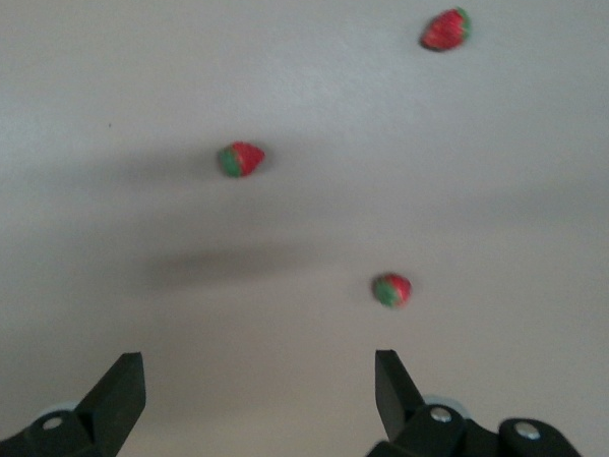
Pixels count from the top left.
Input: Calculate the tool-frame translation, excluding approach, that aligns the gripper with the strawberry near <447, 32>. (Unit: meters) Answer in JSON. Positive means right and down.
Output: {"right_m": 0.150, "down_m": -0.194}
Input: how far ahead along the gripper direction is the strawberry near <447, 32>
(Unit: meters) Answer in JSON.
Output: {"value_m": 0.190}
